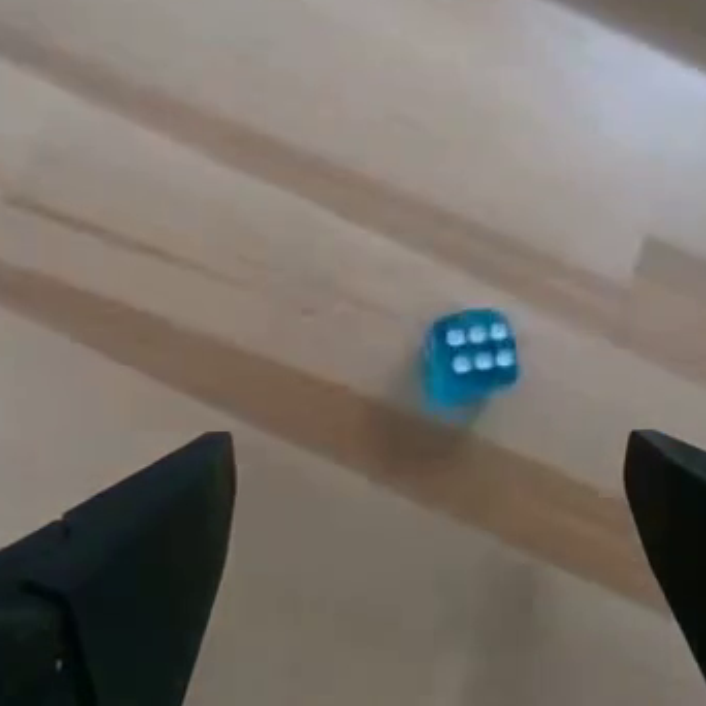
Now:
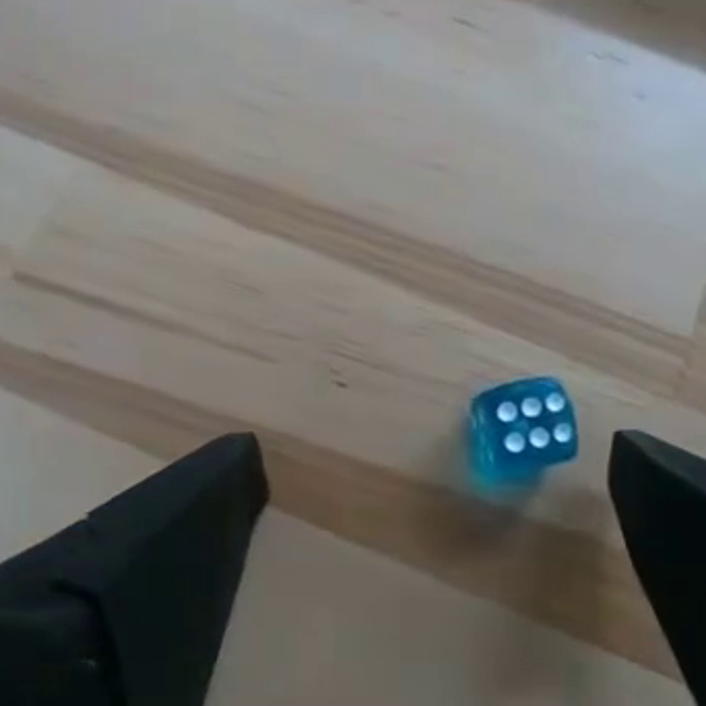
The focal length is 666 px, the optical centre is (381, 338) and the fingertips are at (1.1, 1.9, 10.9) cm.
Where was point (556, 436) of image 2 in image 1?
[498, 361]
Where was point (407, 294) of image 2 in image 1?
[373, 233]
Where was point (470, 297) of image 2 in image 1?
[431, 244]
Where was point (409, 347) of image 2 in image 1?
[374, 284]
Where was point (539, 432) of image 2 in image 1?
[484, 357]
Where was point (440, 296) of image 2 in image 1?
[405, 242]
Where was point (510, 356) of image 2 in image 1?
[464, 295]
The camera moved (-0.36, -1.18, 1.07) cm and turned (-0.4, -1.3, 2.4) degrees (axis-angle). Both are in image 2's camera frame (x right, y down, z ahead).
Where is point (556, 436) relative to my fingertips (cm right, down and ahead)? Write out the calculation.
Match in image 1: (498, 361)
Lens distortion: small
Corrected for the turn = (498, 361) rotated by (0.4, 1.3, -2.4) degrees = (514, 351)
Shift in y = 351 - 436 = -85 px
Pixels from centre = 351 - 338 = 13 px
Depth = (focal length · move down - pixels from centre · move ahead) / shift = (666 · (-1.18) - 13 · 1.07) / (-85) = (-785.88 - 13.91) / (-85) = -799.79 / (-85) = 9.4 cm
Right of the camera = (x - centre x) · depth / focal length = (556 - 381) · 9.4 / 666 = 2.5 cm
Down from the camera = (y - centre y) · depth / focal length = (436 - 338) · 9.4 / 666 = 1.4 cm
Offset = (right, down, depth) - fingertips = (2.5, 1.4, 9.4) - (1.1, 1.9, 10.9) = (1.4, -0.5, -1.5) cm
Would the fingertips close on that exact spot? yes
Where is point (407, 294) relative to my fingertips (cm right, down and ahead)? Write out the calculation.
Match in image 1: (373, 233)
Lens distortion: small
Corrected for the turn = (373, 233) rotated by (0.4, 1.3, -2.4) degrees = (384, 228)
Shift in y = 228 - 294 = -66 px
Pixels from centre = 228 - 338 = -110 px
Depth = (focal length · move down - pixels from centre · move ahead) / shift = (666 · (-1.18) - (-110) · 1.07) / (-66) = (-785.88 - (-117.7)) / (-66) = -668.18 / (-66) = 10.1 cm
Right of the camera = (x - centre x) · depth / focal length = (407 - 381) · 10.1 / 666 = 0.4 cm
Down from the camera = (y - centre y) · depth / focal length = (294 - 338) · 10.1 / 666 = -0.7 cm
Offset = (right, down, depth) - fingertips = (0.4, -0.7, 10.1) - (1.1, 1.9, 10.9) = (-0.7, -2.6, -0.8) cm
Would the fingertips close on that exact spot? no
